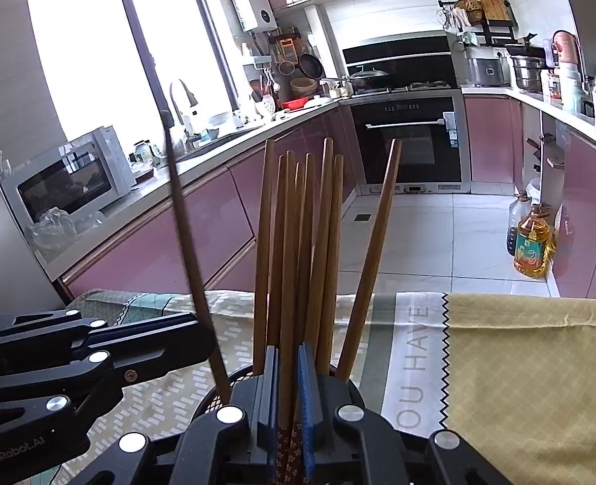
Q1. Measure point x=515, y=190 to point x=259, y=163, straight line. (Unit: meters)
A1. 1.796 meters.

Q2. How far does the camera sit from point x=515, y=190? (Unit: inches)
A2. 71.9 inches.

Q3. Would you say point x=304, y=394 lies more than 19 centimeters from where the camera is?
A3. Nope.

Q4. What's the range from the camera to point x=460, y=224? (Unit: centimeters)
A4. 175.3 centimeters.

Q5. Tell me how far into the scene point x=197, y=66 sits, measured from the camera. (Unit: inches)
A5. 73.8 inches.

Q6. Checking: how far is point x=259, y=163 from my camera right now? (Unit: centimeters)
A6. 131.2 centimeters.

